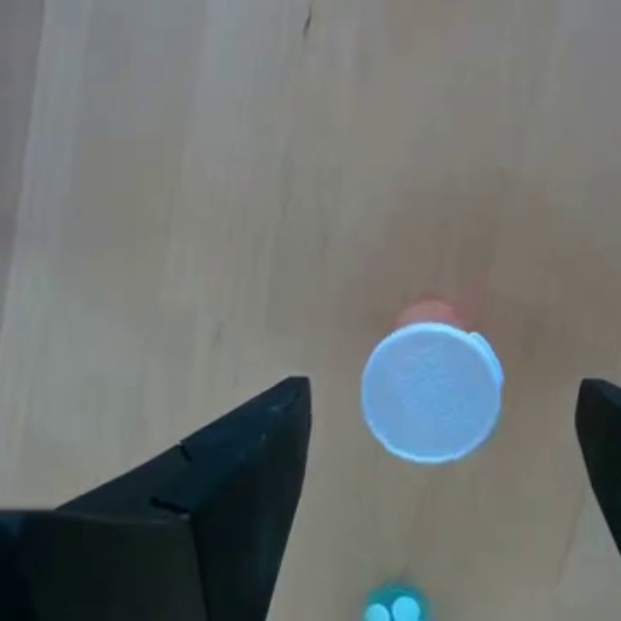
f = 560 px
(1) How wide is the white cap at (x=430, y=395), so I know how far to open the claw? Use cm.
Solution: 2.7
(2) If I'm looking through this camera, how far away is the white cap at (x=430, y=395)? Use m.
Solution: 0.101
